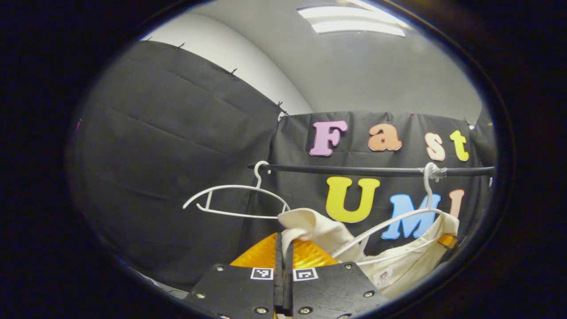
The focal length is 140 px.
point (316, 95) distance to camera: 2.1 meters
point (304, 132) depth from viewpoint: 1.2 meters
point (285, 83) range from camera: 1.7 meters
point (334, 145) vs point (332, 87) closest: Point (334, 145)
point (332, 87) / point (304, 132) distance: 1.4 meters
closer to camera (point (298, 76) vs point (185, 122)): Point (185, 122)
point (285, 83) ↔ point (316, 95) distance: 0.6 meters
